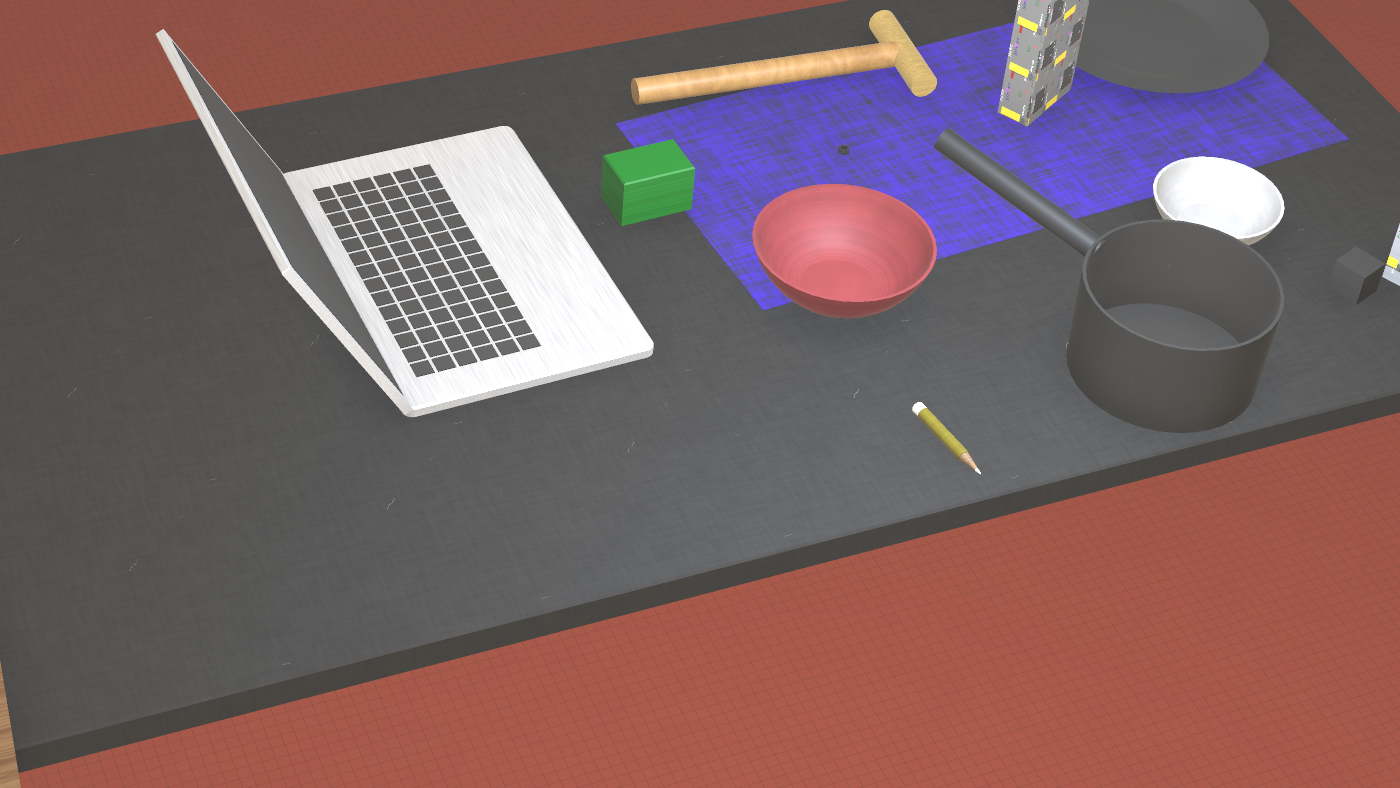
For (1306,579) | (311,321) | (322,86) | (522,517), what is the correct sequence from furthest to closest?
(322,86) → (1306,579) → (311,321) → (522,517)

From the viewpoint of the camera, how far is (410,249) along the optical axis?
2.275 metres

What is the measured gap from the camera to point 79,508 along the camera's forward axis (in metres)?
2.035

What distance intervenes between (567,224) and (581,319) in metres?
0.128

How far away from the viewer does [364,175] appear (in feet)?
7.701

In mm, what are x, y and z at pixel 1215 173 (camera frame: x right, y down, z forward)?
(479, -205, 2422)

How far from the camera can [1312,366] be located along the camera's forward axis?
2268 mm

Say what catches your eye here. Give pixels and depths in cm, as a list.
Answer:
- block (647, 182): 231.6 cm
- plate (1172, 43): 261.0 cm

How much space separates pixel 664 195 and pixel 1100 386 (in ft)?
1.412

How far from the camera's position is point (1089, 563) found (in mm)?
2968

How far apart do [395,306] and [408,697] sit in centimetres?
66.3

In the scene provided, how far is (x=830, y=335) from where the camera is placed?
2.252 metres

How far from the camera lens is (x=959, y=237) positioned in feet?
7.753

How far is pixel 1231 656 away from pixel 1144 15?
72.6cm

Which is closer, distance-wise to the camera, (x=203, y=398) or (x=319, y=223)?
(x=203, y=398)

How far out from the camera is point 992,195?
241.2 cm

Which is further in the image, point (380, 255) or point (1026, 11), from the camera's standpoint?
point (1026, 11)

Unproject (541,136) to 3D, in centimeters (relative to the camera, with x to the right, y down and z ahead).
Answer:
(-14.8, -24.0, 242.9)
